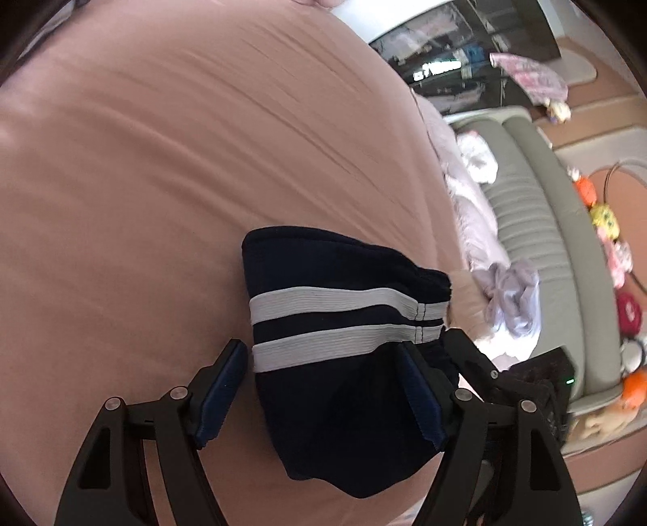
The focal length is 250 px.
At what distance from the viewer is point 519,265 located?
0.246 metres

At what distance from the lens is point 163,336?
93 millimetres

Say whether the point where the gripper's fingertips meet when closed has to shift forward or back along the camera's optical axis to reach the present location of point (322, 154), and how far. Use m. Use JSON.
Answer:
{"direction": "forward", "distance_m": 0.072}

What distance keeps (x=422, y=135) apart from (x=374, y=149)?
0.411 meters

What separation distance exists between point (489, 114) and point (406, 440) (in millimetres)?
1440

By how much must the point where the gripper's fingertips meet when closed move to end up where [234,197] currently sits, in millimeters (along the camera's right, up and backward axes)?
(-48, 79, -3)

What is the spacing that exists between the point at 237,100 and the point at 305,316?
164 millimetres

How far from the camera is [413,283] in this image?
132 millimetres

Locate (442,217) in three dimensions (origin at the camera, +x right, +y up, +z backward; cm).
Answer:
(23.8, 11.1, -43.4)

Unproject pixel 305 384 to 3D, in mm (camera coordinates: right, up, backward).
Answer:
(-6, -50, -107)

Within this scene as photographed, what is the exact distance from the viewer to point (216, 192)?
0.412 ft

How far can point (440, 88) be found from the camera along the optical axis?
1201mm

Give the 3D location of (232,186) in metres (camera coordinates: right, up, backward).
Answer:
(-0.050, 0.051, -0.134)

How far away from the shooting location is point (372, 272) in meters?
0.126

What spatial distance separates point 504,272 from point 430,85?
1.661 meters

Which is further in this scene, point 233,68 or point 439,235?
point 439,235

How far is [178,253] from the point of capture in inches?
4.17

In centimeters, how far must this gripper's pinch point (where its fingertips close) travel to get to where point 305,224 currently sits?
7.9

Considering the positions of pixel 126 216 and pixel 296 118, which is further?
pixel 296 118

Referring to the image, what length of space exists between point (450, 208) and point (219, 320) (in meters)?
0.563

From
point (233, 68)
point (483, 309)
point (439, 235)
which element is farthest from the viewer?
point (439, 235)

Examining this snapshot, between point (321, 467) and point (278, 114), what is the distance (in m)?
0.244

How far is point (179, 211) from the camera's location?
0.109 meters

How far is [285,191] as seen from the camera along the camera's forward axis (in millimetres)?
162

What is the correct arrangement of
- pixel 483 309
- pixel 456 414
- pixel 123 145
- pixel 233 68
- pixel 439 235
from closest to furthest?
pixel 456 414 → pixel 123 145 → pixel 233 68 → pixel 483 309 → pixel 439 235

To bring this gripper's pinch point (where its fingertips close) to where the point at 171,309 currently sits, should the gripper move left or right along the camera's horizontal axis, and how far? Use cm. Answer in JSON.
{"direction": "left", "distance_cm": 6.6}

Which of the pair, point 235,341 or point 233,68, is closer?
point 235,341
